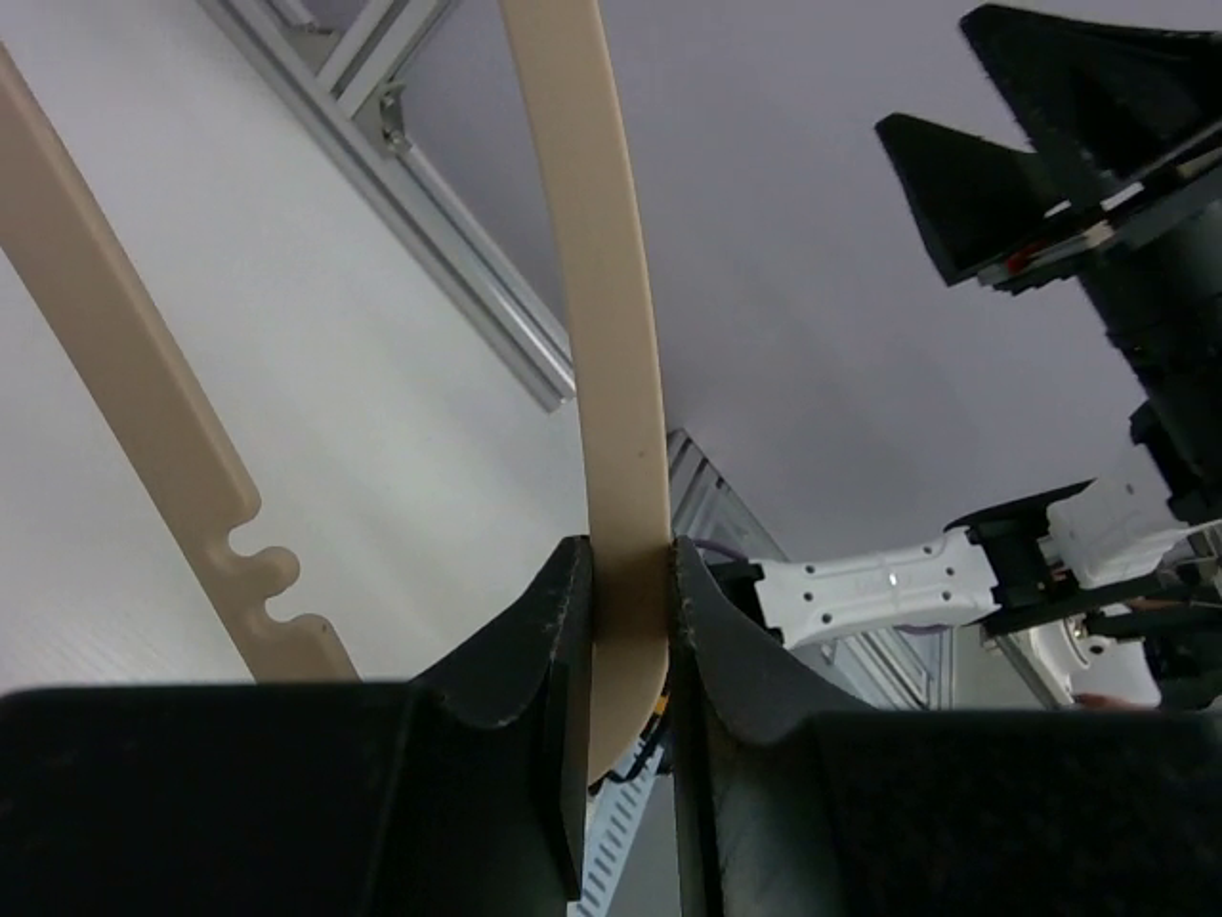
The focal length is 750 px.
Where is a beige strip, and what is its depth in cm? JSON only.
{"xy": [58, 239], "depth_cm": 11.7}
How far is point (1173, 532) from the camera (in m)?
0.40
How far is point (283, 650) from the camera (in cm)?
14.2
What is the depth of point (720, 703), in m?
0.07
